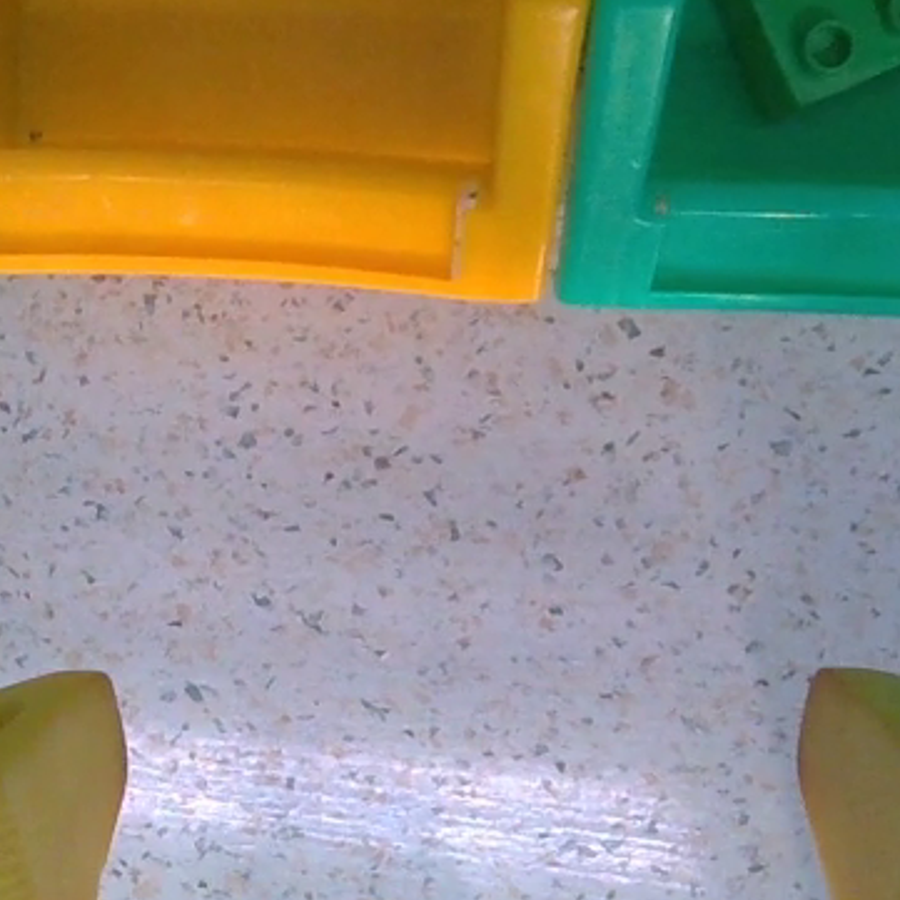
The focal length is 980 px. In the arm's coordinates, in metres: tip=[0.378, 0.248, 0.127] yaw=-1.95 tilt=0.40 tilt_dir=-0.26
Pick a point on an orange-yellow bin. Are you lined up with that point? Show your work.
Orange-yellow bin: pixel (277, 51)
Going straight down, the gripper lands at: (485, 491)
Gap right in the picture ≈ -0.041 m
Gap up in the picture ≈ 0.091 m
Picture right, in the arm's axes = (cos(yaw), sin(yaw)) = (cos(-1.95), sin(-1.95)) = (-0.370, -0.929)
Picture up, in the arm's axes = (-sin(yaw), cos(yaw)) = (0.929, -0.370)
Move = gap right × picture right + gap up × picture up = -0.041 × (-0.370, -0.929) + 0.091 × (0.929, -0.370) = (0.100, 0.004) m
Target = tip + move = (0.378, 0.248) + (0.100, 0.004) = (0.478, 0.252) m
Distance to move = √(0.100² + 0.004²) = 0.100 m
Lined up (within 0.02 m)? 0.100 ≥ 0.02, so no
